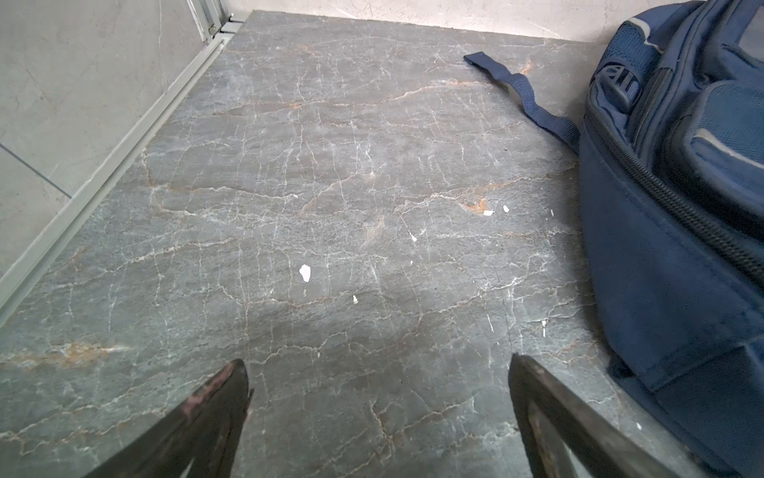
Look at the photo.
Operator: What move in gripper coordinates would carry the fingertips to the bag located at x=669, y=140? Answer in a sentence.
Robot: Move the gripper 17.8 centimeters right, 6.0 centimeters up and 10.4 centimeters forward.
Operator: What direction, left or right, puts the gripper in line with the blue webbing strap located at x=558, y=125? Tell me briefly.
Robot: Easy: right.
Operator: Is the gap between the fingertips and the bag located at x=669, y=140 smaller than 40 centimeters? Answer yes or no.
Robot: Yes.
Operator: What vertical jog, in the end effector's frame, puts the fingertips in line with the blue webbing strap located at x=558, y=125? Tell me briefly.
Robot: Should be 5.8 centimeters up.
